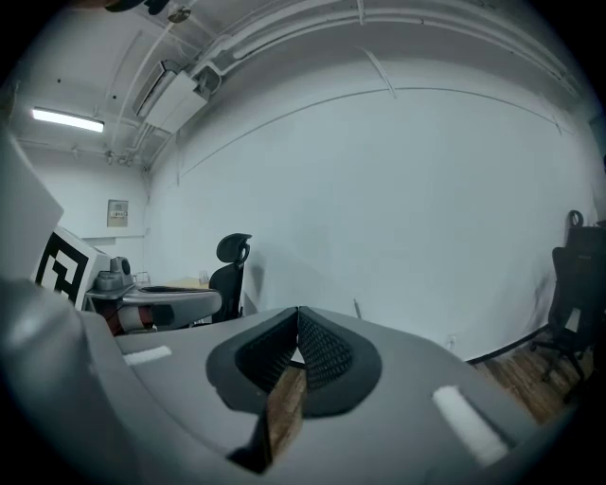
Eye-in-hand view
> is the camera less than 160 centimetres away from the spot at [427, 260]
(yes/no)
Yes.
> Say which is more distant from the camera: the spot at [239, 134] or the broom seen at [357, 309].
The spot at [239, 134] is further.
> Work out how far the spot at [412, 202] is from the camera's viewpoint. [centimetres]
It's 71 centimetres away.
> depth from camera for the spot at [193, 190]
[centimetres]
About 149 centimetres from the camera.
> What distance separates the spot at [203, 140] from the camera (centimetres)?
144 centimetres.
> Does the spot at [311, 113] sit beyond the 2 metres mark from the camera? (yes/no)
No.
